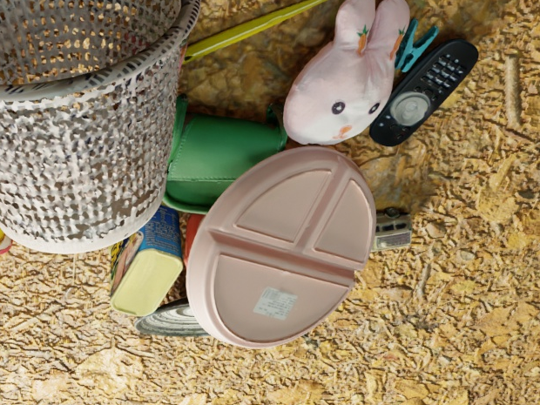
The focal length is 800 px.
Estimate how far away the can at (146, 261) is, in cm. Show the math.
Edges: (159, 206), (146, 315)
Real size ~ 11.7 cm
Size in the image = sqrt((159 - 146)**2 + (315 - 206)**2) = 110 px
Depth = focal length * real size / size in the image = 800 * 11.7 / 110 = 85.1 cm
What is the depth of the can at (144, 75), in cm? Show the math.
Edges: (147, 15), (128, 154)
Real size ~ 13.1 cm
Size in the image = sqrt((147 - 128)**2 + (154 - 15)**2) = 140 px
Depth = focal length * real size / size in the image = 800 * 13.1 / 140 = 74.9 cm
